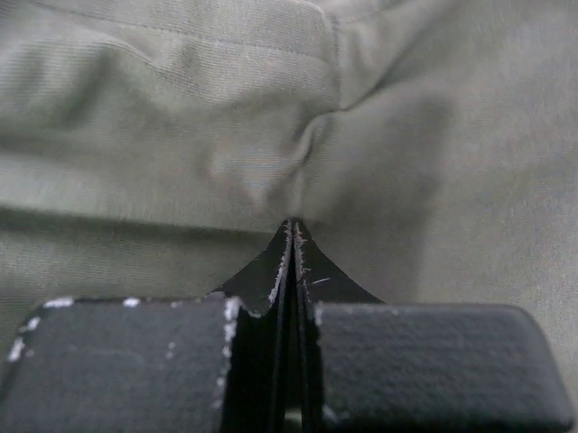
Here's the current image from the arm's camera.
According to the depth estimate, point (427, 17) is 15.6 centimeters from the camera.
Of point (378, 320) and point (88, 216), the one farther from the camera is point (88, 216).
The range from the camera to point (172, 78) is 16.4 centimeters.
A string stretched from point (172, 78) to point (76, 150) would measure 6.0 centimeters.
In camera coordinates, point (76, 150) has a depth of 17.0 centimeters.
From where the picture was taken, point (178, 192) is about 16.5 centimeters away.
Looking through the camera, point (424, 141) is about 16.2 centimeters away.
